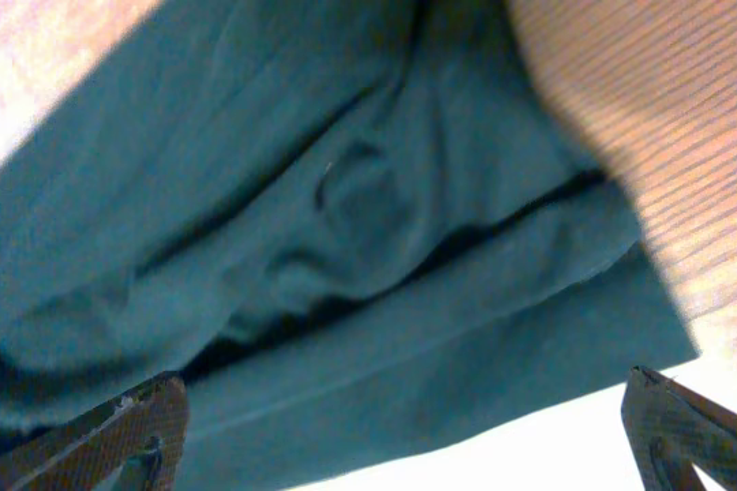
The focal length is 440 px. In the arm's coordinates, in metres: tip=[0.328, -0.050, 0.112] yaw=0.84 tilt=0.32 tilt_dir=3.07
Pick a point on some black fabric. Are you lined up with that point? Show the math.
Black fabric: at (300, 216)
Going straight down, the gripper lands at: (452, 273)
Offset right in the picture ≈ -0.076 m
Offset up in the picture ≈ 0.025 m
Picture right, in the arm's axes = (cos(yaw), sin(yaw)) = (cos(0.84), sin(0.84)) = (0.667, 0.745)
Picture up, in the arm's axes = (-sin(yaw), cos(yaw)) = (-0.745, 0.667)
Move = offset right · picture right + offset up · picture up = -0.076 · (0.667, 0.745) + 0.025 · (-0.745, 0.667) = (-0.069, -0.040) m
Goal = tip + move = (0.328, -0.050) + (-0.069, -0.040) = (0.259, -0.090) m
Length of the move = √((-0.069)² + (-0.040)²) = 0.080 m
Lined up (within 0.02 m)? 0.080 ≥ 0.02, so no
